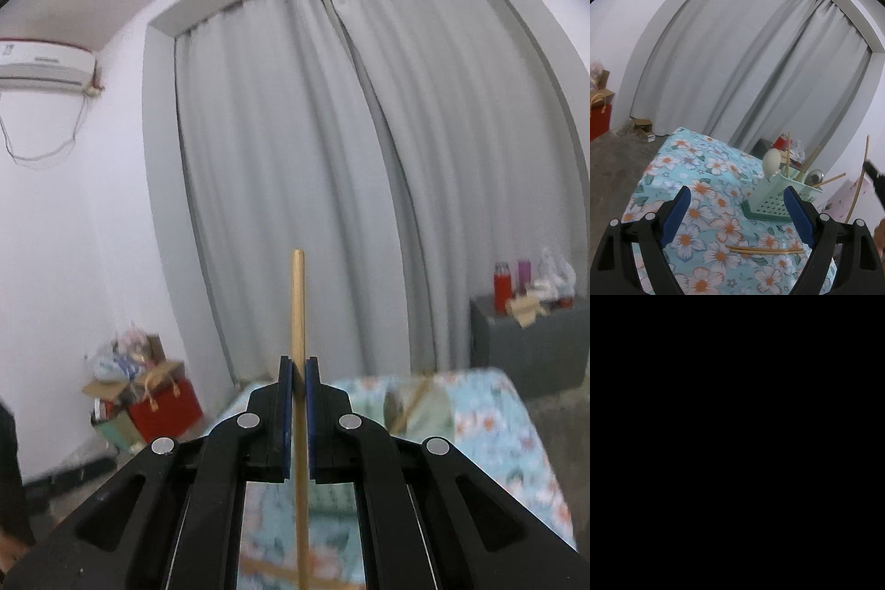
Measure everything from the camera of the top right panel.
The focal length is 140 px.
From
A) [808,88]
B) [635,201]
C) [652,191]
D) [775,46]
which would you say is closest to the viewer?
[635,201]

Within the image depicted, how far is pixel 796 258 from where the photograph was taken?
0.245 metres

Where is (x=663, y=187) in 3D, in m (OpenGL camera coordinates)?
(-0.152, -0.082, -0.248)

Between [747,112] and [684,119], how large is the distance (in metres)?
0.582

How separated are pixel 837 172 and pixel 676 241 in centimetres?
165.1

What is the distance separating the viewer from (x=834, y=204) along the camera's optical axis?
1.340m

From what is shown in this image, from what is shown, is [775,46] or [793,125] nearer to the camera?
[775,46]

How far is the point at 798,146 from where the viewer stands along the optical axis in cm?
146.3

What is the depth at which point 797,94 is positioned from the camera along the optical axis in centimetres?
125.9

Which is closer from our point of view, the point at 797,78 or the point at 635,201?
the point at 635,201

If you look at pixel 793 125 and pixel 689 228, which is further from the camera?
pixel 793 125

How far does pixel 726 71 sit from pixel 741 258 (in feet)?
4.015

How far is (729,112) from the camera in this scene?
3.832ft

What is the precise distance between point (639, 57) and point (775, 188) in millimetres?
1295

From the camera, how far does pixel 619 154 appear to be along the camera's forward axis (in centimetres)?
74.7

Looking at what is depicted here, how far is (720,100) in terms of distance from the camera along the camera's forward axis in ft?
3.930

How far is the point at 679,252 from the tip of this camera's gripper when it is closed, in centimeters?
14.9

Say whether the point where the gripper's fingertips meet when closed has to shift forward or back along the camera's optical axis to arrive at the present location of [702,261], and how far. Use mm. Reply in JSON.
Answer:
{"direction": "forward", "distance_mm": 32}

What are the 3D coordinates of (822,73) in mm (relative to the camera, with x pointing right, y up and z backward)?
(900, 796, -1136)

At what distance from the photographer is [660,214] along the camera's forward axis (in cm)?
6.9

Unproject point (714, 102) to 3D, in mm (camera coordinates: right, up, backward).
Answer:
(-199, 395, -1176)

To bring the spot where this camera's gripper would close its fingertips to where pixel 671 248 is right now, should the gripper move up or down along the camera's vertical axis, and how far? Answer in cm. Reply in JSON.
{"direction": "down", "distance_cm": 11.1}

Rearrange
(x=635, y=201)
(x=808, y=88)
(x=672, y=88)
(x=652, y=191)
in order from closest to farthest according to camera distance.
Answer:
1. (x=635, y=201)
2. (x=652, y=191)
3. (x=672, y=88)
4. (x=808, y=88)

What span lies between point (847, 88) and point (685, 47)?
1813 mm

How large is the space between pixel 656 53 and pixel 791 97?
1.390 meters

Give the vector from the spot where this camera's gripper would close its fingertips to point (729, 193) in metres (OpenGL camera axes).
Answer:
(-0.018, -0.072, -0.200)

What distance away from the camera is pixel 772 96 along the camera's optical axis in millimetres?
1104
